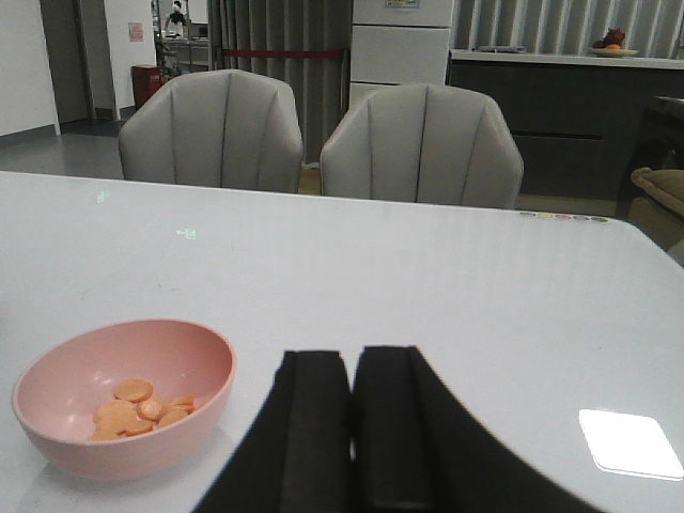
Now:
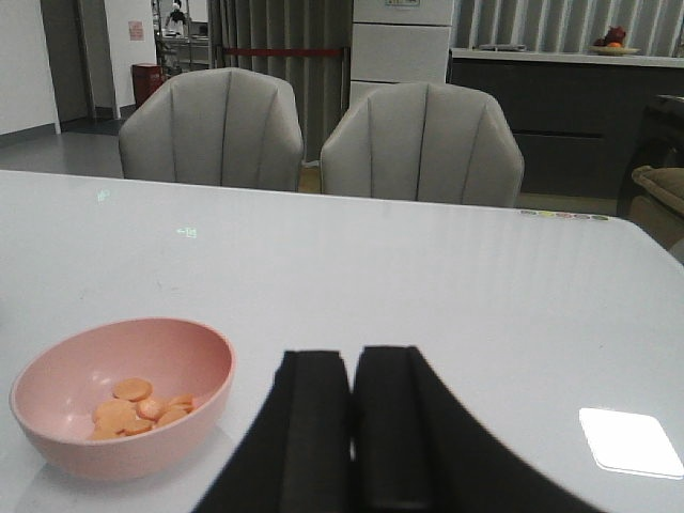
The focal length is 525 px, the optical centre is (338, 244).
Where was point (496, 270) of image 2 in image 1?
[495, 272]
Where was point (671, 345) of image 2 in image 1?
[670, 346]
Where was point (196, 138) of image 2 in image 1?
[196, 139]
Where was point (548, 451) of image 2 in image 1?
[548, 452]
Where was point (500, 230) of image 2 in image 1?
[500, 231]
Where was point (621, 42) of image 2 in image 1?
[620, 43]
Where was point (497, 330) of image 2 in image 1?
[496, 331]
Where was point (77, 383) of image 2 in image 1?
[78, 383]
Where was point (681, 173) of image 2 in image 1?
[680, 175]
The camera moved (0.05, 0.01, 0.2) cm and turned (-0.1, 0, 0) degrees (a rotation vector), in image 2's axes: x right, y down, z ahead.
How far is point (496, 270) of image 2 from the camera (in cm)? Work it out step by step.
In image 1: (495, 272)
Lens distortion: small
With the camera's turn undone = (495, 272) rotated by (0.1, 0, 0) degrees = (495, 271)
Shift in x = 495 − 496 = -1 px, too small to triangulate
Estimated depth ≈ 65.3 cm
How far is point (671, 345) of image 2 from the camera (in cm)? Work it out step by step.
In image 1: (670, 346)
Lens distortion: small
With the camera's turn undone = (670, 346) rotated by (0.1, 0, 0) degrees = (670, 345)
Shift in x = 670 − 671 = -1 px, too small to triangulate
Estimated depth ≈ 50.9 cm
